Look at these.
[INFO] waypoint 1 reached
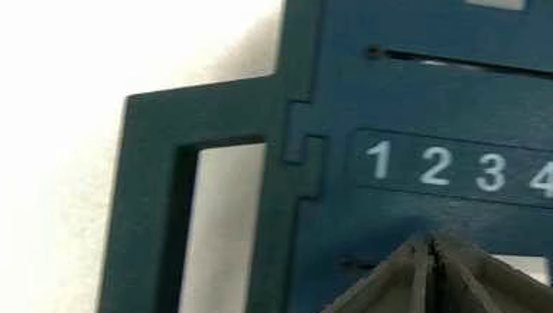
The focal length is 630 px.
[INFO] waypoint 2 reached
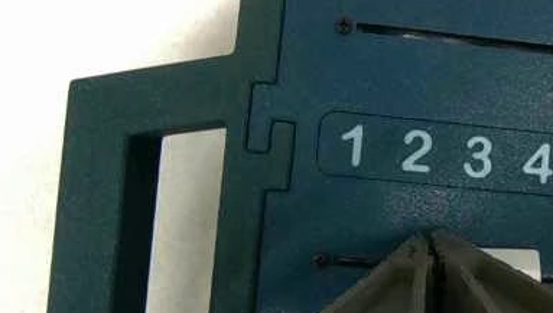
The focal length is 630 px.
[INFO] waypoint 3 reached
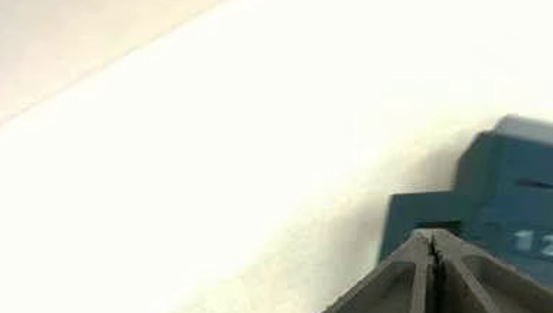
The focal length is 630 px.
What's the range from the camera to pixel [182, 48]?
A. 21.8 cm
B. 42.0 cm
B. 42.0 cm
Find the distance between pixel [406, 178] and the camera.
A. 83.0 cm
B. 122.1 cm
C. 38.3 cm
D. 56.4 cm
C. 38.3 cm
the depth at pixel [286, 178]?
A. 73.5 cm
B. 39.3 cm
B. 39.3 cm
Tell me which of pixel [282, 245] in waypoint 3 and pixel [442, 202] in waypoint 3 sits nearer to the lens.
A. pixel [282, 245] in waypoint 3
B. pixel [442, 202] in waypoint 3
B. pixel [442, 202] in waypoint 3
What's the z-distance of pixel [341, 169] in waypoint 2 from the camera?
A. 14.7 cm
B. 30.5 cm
A. 14.7 cm
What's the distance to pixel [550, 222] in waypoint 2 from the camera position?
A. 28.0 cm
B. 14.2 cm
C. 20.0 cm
B. 14.2 cm
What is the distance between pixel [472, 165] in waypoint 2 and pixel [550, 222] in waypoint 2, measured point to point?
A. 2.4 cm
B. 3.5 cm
A. 2.4 cm
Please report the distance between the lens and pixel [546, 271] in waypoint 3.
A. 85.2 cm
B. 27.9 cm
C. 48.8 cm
B. 27.9 cm
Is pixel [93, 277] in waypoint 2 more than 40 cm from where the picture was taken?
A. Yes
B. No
B. No
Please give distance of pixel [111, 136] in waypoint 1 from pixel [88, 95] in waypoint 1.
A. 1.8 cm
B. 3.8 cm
A. 1.8 cm
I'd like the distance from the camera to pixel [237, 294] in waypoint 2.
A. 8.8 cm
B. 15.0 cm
B. 15.0 cm
